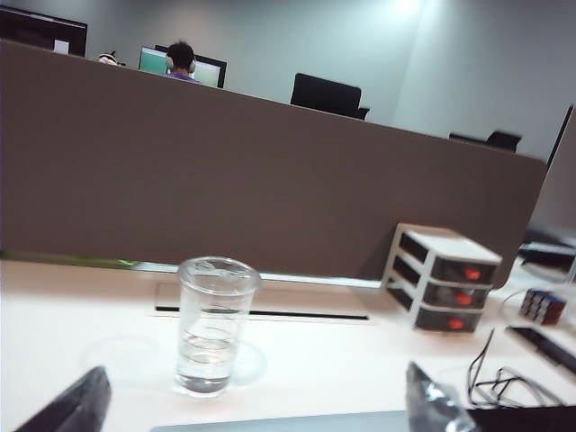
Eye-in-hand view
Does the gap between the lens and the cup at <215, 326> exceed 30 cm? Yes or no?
Yes.
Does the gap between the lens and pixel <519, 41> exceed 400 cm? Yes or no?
No.
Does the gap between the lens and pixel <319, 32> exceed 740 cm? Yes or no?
No.
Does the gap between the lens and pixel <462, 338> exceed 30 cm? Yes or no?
Yes.
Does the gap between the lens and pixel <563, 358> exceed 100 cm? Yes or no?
No.
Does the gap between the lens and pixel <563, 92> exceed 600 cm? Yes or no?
No.
